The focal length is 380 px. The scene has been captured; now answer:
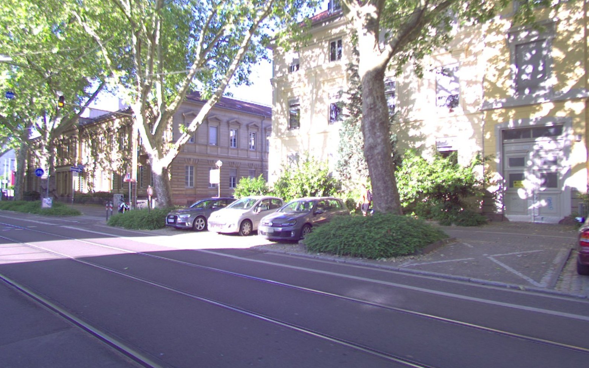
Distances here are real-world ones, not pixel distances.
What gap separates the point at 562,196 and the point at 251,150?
101 feet

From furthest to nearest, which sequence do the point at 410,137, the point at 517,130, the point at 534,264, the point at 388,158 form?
the point at 410,137
the point at 517,130
the point at 388,158
the point at 534,264

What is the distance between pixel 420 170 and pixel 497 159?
363cm

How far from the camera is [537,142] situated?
58.3 feet

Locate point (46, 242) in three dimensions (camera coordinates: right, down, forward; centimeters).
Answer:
(-776, 177, 1138)

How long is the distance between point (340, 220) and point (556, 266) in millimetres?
5240

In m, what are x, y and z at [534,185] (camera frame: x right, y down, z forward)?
(10.82, 0.08, 17.85)

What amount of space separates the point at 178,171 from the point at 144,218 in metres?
19.7

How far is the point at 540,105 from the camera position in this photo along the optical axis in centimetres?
1755

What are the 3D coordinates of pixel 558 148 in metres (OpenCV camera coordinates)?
(11.52, -1.51, 17.32)

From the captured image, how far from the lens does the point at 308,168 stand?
22.4 metres

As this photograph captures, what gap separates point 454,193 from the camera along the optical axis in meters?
16.6

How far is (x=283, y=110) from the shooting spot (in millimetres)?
27564

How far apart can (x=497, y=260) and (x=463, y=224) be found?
298 inches

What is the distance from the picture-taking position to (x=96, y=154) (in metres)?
46.9

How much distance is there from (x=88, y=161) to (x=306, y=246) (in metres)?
46.8

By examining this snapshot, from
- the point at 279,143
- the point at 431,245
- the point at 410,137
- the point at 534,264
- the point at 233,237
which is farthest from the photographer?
the point at 279,143

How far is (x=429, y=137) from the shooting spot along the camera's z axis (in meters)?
21.1

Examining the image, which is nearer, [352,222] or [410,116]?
[352,222]

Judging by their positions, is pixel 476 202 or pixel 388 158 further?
pixel 476 202

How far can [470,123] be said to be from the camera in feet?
65.1

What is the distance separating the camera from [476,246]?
11.2 metres
